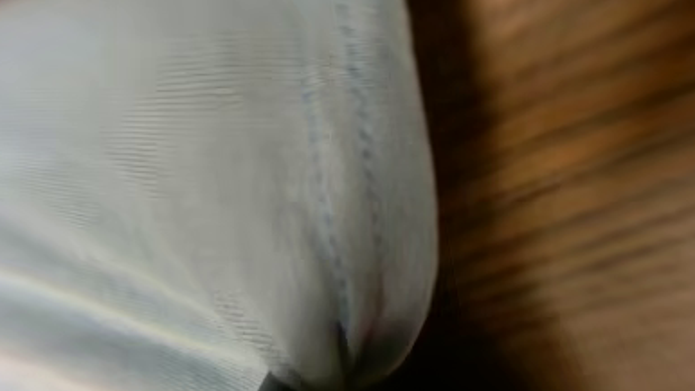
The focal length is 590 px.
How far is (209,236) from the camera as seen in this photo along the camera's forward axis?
5.02 inches

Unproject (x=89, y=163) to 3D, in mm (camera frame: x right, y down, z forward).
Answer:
(-60, -8, 133)

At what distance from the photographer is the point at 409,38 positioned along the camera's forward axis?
0.10 metres

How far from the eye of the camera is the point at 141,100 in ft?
0.40

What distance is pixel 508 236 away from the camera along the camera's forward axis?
0.384 ft

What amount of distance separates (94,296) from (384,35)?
0.333ft

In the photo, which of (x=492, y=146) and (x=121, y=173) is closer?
(x=492, y=146)

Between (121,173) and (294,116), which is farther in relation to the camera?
(121,173)

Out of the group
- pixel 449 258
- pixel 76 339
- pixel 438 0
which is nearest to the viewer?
pixel 438 0

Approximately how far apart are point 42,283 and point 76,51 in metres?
0.07

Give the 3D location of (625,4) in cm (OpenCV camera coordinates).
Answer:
(4.4, -3.0, 9.2)

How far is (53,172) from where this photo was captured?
0.14m

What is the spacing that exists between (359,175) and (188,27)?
0.04 metres

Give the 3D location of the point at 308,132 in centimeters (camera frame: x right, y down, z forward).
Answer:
(-0.7, -1.2, 11.1)

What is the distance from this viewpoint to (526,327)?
0.12 metres

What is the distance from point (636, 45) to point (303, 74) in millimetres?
56

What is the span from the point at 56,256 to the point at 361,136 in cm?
9.2

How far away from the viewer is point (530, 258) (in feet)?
0.39

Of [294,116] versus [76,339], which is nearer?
[294,116]

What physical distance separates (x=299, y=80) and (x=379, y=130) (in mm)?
17

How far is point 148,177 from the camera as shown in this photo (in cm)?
12.8

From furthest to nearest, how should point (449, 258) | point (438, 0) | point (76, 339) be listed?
point (76, 339)
point (449, 258)
point (438, 0)

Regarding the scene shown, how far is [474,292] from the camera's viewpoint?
12.5 centimetres
